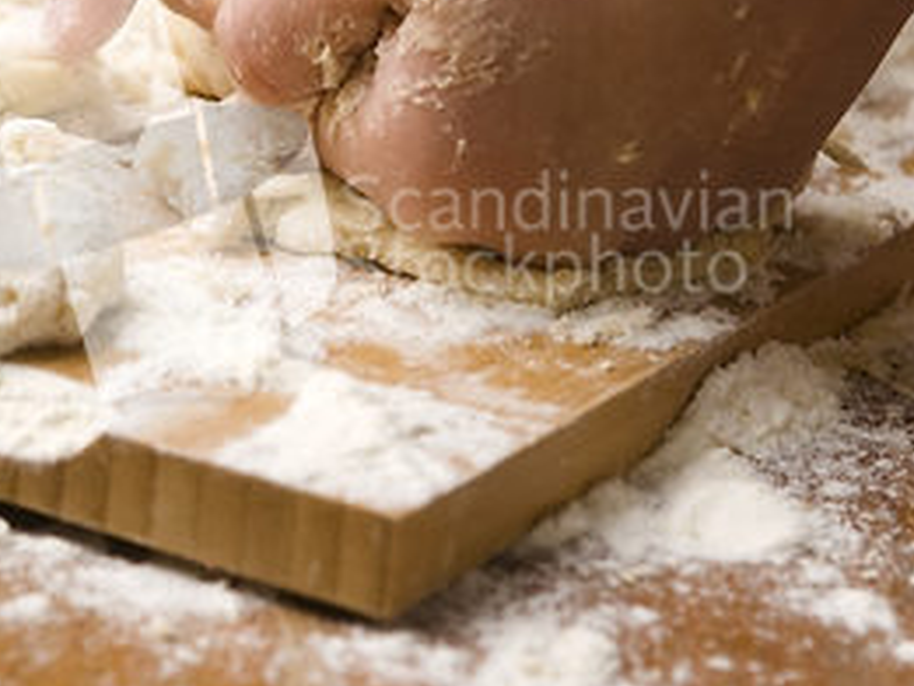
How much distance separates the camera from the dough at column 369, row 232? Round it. Its depth is about 17 in.
